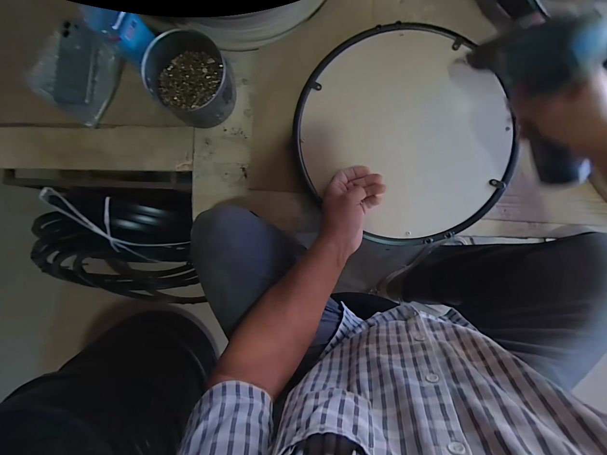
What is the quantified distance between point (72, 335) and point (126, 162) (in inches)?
25.97

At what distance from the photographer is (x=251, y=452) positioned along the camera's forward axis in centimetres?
24.6

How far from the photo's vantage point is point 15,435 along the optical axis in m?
0.536

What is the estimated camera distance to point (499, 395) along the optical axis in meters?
0.237

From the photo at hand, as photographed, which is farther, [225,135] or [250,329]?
[225,135]

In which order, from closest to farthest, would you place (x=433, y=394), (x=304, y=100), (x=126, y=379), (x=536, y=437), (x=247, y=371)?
(x=536, y=437), (x=433, y=394), (x=247, y=371), (x=304, y=100), (x=126, y=379)

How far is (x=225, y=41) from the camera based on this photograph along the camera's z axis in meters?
0.526

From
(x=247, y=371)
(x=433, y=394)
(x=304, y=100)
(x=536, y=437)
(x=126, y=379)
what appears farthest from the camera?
(x=126, y=379)

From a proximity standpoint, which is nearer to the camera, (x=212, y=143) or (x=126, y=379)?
(x=212, y=143)

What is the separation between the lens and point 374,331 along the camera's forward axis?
1.305 ft

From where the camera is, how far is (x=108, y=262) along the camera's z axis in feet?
2.814

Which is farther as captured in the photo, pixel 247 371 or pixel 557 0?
pixel 557 0

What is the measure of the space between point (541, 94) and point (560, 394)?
342mm

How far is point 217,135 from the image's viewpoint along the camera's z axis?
0.539 metres

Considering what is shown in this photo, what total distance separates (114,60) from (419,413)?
70.4 centimetres

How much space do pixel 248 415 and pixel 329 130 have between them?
1.513ft

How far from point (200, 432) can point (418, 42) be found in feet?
2.137

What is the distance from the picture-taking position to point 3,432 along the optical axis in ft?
1.738

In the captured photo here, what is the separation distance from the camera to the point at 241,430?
26.2cm

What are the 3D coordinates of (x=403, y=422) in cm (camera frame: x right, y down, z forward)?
(8.9, 17.4, 24.4)

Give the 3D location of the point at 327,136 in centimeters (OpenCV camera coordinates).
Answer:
(4.6, -17.2, 51.9)

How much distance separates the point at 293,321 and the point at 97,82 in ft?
1.947

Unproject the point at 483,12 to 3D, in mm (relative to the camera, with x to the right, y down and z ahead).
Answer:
(337, -403, 513)
